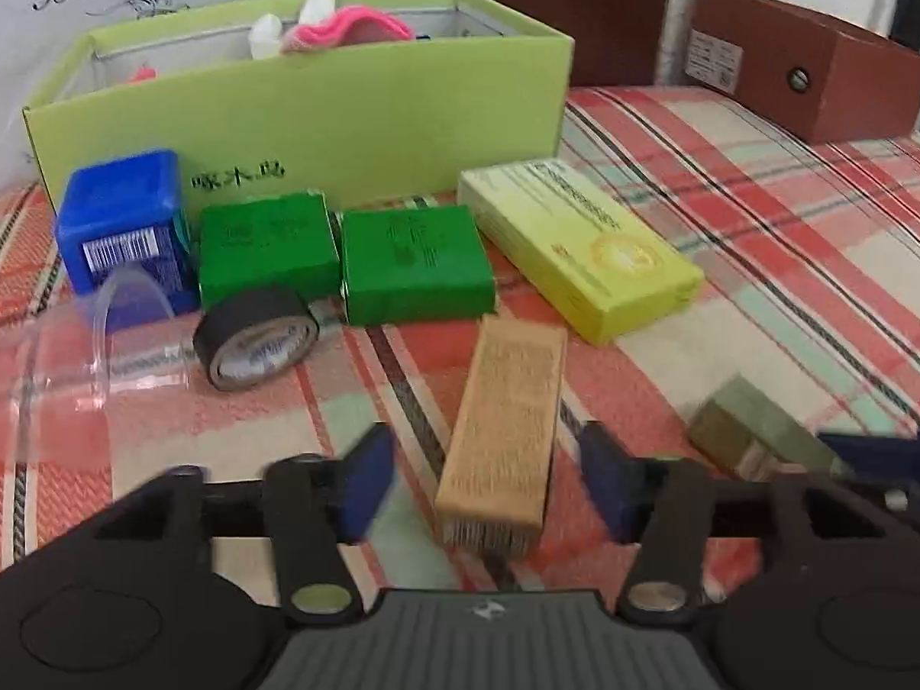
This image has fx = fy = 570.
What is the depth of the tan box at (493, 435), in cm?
15.2
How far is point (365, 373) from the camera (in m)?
0.209
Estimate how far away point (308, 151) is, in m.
0.261
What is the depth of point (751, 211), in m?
0.348
